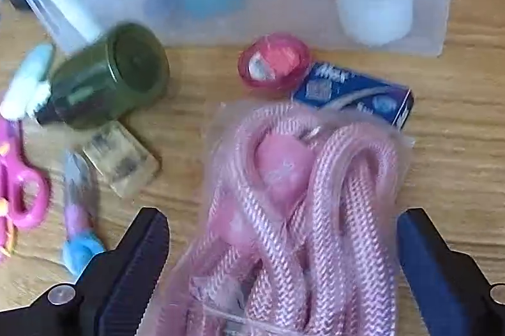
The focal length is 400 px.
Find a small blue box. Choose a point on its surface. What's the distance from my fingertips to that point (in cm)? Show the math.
Where the fingertips would meet: pixel (283, 225), depth ≈ 12.9 cm
Small blue box: pixel (327, 87), depth ≈ 17.5 cm
Forward = object depth - fingertip depth = 17.5 - 12.9 = 4.6 cm
Right of the fingertips ≈ 2.0 cm
Down from the fingertips ≈ -5.0 cm
Straight-line distance = sqrt(forward^2 + right^2 + down^2) = sqrt(4.6^2 + 2.0^2 + (-5.0)^2) = 7.1 cm
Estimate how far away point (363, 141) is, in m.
0.132
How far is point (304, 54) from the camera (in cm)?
18.6
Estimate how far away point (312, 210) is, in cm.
11.8
